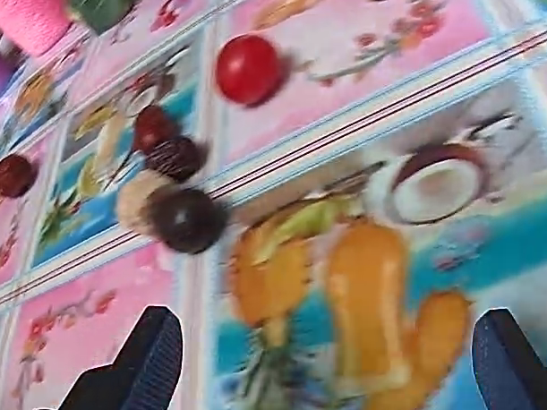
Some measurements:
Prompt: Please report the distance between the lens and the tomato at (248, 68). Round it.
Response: Maybe 23 cm.

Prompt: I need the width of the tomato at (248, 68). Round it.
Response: I'd put it at 3 cm.

